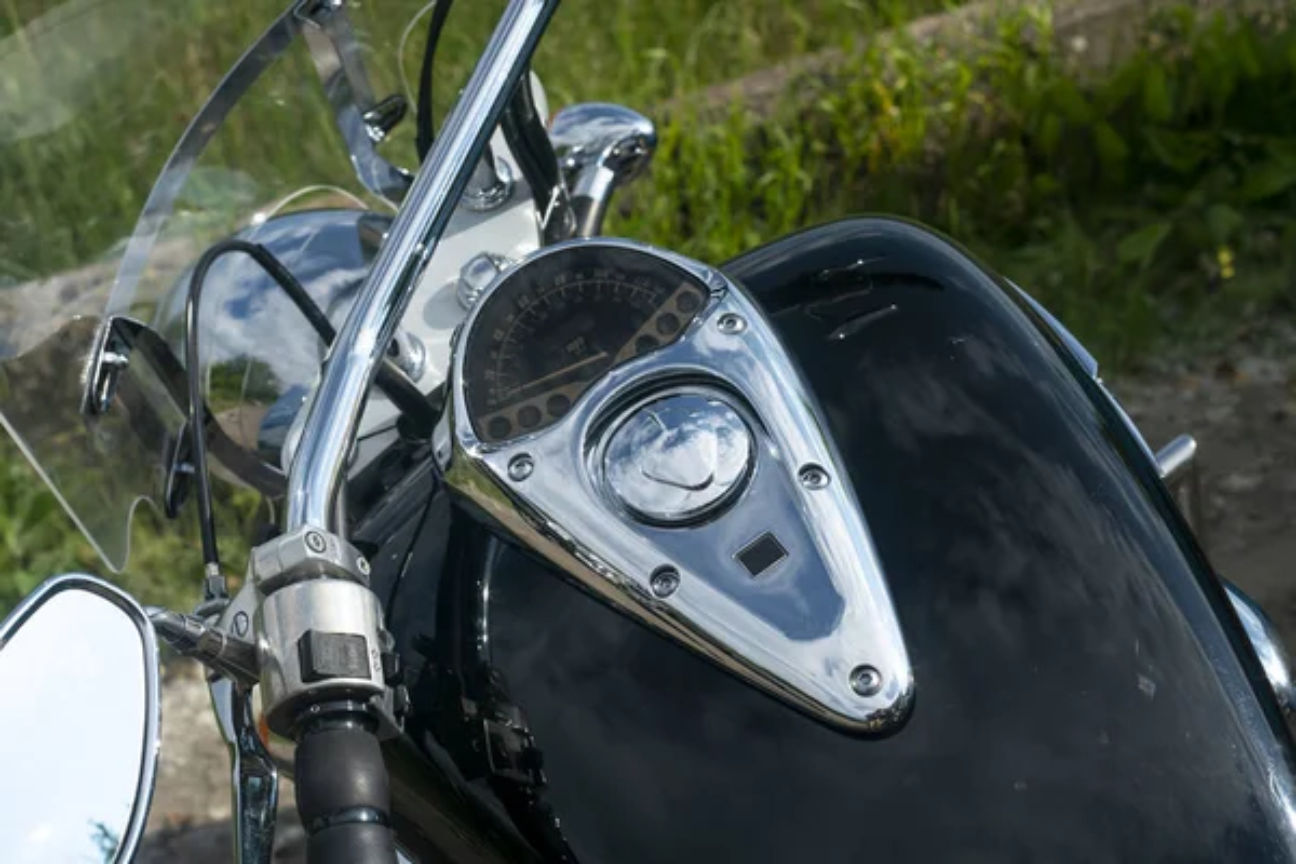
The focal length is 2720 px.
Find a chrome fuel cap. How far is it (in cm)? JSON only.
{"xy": [679, 459], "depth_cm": 131.1}
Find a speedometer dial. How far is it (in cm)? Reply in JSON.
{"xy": [569, 331], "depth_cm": 137.6}
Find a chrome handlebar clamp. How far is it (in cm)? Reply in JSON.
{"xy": [318, 629], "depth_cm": 120.0}
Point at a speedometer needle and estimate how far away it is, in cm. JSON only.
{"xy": [560, 372], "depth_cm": 136.4}
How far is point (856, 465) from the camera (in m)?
1.342
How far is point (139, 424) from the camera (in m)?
1.533
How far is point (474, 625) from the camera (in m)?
1.341
